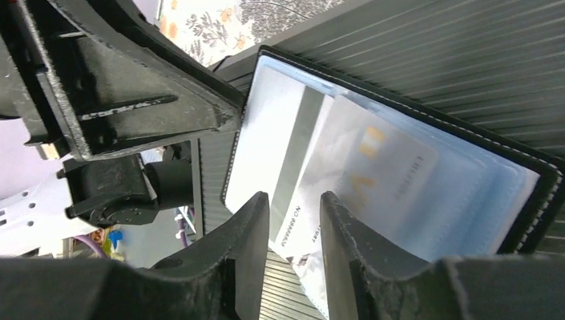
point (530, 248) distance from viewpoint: 10.3 centimeters
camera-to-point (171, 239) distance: 57.2 centimeters
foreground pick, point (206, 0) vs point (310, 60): point (310, 60)
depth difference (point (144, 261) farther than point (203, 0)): 24.3 centimeters
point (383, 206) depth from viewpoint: 13.4 centimeters
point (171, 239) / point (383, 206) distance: 50.3 centimeters
